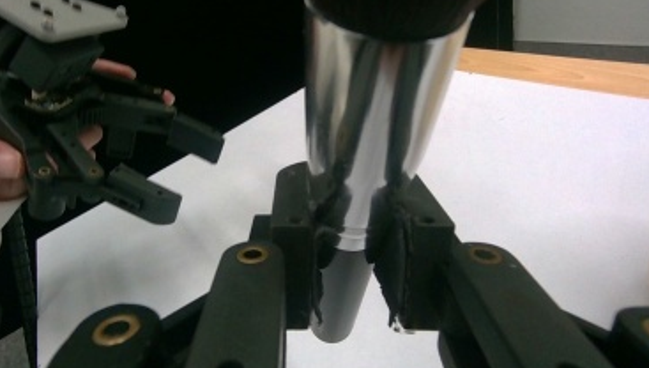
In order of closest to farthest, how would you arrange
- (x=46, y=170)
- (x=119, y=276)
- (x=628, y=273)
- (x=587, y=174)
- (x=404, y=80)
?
(x=404, y=80) → (x=46, y=170) → (x=628, y=273) → (x=587, y=174) → (x=119, y=276)

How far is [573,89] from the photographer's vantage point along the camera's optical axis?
0.36 metres

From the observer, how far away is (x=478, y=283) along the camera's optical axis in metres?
0.07

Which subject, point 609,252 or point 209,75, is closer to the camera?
point 609,252

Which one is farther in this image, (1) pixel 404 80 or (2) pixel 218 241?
(2) pixel 218 241

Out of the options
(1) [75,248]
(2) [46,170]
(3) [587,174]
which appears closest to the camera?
(2) [46,170]

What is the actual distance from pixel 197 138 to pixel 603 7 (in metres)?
1.73

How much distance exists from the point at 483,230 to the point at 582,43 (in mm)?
1695

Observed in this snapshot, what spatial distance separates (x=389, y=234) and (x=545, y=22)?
1.90 metres

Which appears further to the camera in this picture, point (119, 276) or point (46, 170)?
point (119, 276)

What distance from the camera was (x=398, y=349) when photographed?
21.9 centimetres

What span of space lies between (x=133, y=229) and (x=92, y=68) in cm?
18.9

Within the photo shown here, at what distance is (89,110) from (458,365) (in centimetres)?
26.0

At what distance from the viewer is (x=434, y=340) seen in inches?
8.55

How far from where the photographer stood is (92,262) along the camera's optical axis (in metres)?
0.36

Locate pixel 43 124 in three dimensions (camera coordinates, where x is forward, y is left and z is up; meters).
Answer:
(0.212, 0.162, 0.034)

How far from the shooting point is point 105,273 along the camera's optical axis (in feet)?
1.13

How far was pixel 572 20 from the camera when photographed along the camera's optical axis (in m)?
1.54

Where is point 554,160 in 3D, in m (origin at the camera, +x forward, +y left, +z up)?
(0.300, -0.175, 0.018)

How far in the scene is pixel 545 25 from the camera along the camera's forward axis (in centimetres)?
162.0

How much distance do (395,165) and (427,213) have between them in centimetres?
1.6

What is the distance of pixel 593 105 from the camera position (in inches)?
13.31

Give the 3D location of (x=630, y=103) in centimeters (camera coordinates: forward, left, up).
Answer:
(32.7, -25.3, 6.7)
